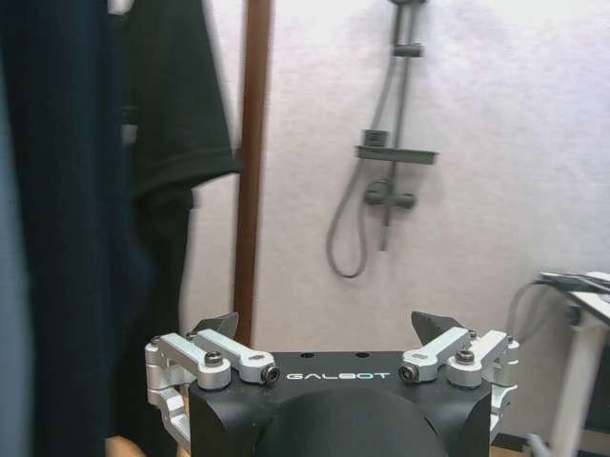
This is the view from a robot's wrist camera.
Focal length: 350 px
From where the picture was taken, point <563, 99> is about 1115 millimetres away.
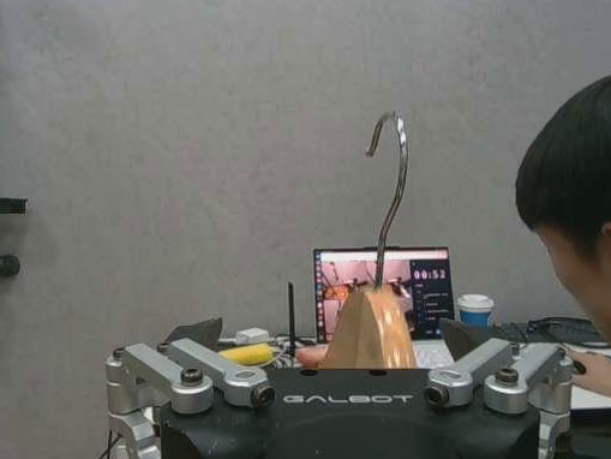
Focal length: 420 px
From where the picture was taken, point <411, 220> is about 1096 millimetres away.
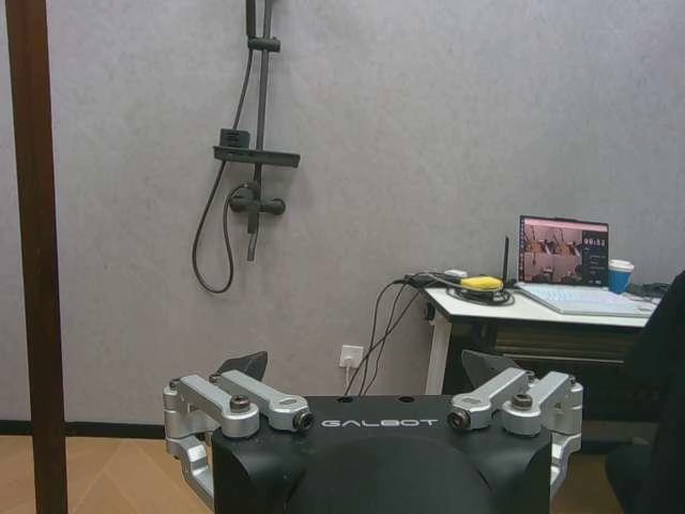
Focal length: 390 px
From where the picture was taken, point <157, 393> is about 1384 millimetres away.
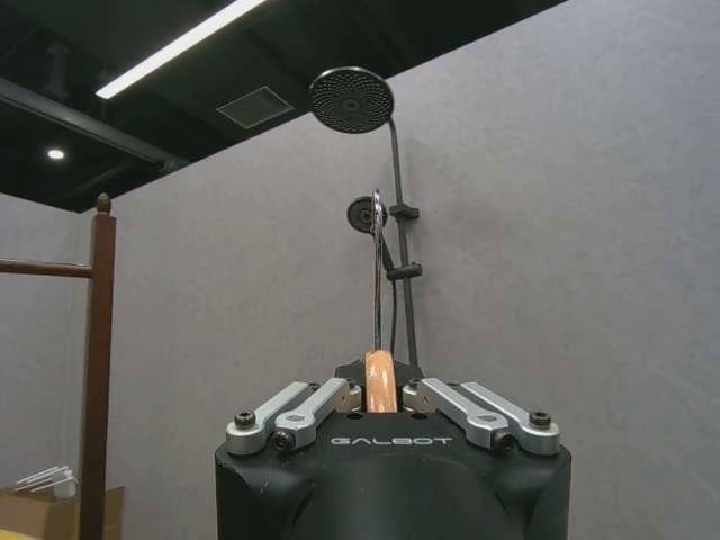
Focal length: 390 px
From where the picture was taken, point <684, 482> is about 749 millimetres away.
